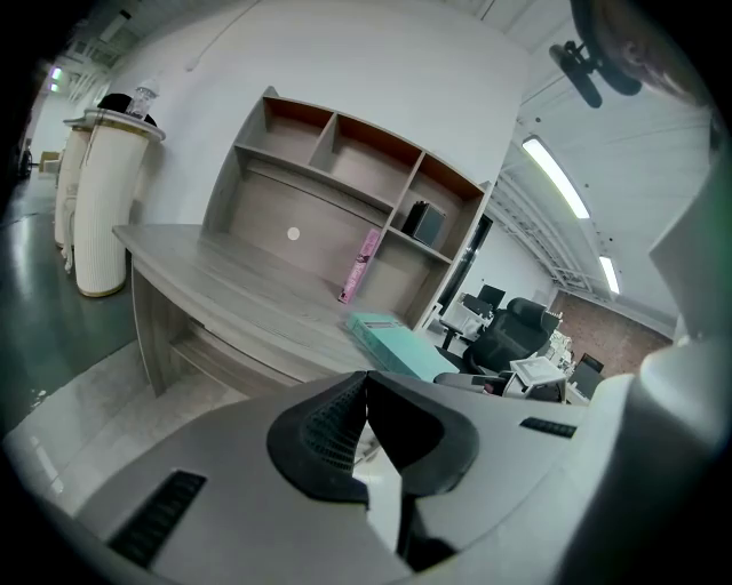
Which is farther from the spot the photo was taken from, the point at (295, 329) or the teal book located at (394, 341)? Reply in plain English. Ranking the point at (295, 329) and the teal book located at (394, 341) by depth, the farther comes out as the teal book located at (394, 341).
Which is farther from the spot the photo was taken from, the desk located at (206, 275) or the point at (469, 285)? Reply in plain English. Ranking the desk located at (206, 275) and the point at (469, 285) by depth, the farther comes out as the point at (469, 285).
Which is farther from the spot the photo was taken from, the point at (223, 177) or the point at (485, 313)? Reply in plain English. Ranking the point at (223, 177) and the point at (485, 313) by depth, the farther comes out as the point at (485, 313).
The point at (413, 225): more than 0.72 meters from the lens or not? no
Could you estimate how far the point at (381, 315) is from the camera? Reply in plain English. The image puts the point at (381, 315) at a depth of 0.476 meters.
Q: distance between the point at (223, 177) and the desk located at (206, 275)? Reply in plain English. Straight-line distance, the point at (223, 177) to the desk located at (206, 275): 0.423 meters.
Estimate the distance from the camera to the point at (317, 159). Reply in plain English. Relative to the camera, the point at (317, 159) sits at a depth of 0.466 meters.
